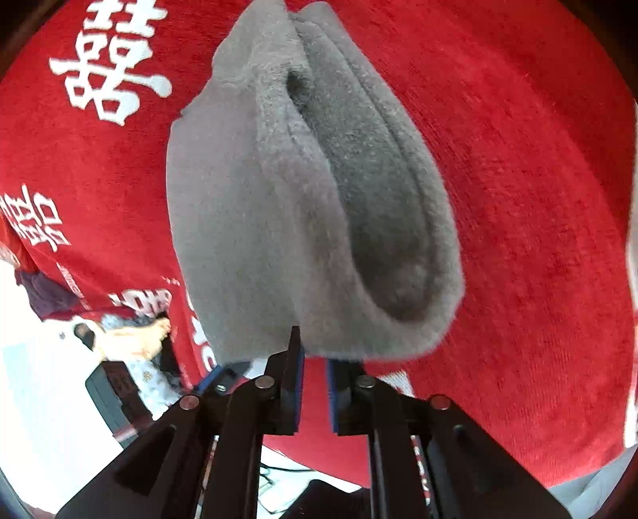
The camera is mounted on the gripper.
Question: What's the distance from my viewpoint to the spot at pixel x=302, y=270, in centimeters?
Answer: 9.7 centimeters

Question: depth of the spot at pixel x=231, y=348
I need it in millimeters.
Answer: 140 millimeters

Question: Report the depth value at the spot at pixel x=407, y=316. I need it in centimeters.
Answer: 8.2 centimeters

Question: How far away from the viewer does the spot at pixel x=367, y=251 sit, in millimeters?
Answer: 92 millimeters

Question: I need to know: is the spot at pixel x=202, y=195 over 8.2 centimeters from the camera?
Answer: yes

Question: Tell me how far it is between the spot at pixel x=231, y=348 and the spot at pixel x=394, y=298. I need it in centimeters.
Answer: 10.4 centimeters

